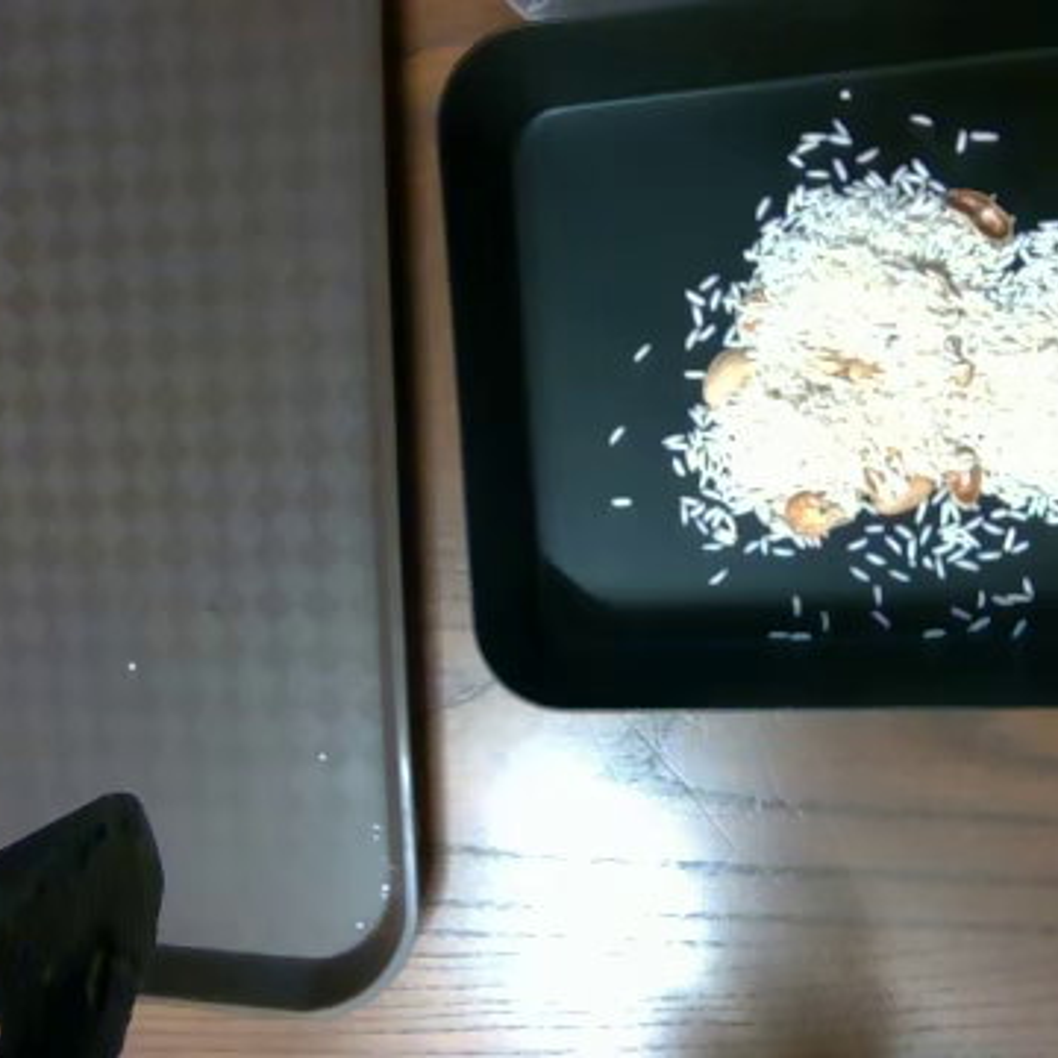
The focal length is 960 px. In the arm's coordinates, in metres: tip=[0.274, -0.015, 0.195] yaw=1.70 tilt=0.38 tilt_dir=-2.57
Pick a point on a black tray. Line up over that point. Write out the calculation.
Black tray: at (559, 630)
Spot straight below the gripper: (720, 582)
Gap right in the picture ≈ -0.052 m
Gap up in the picture ≈ -0.017 m
Picture right, in the arm's axes = (cos(yaw), sin(yaw)) = (cos(1.70), sin(1.70)) = (-0.129, 0.992)
Picture up, in the arm's axes = (-sin(yaw), cos(yaw)) = (-0.992, -0.129)
Move = gap right × picture right + gap up × picture up = -0.052 × (-0.129, 0.992) + (-0.017) × (-0.992, -0.129) = (0.024, -0.049) m
New position = tip + move = (0.274, -0.015) + (0.024, -0.049) = (0.298, -0.064) m
Distance to move = √(0.024² + (-0.049)²) = 0.055 m
Lined up to begin with (within 0.02 m)? 0.055 ≥ 0.02, so no
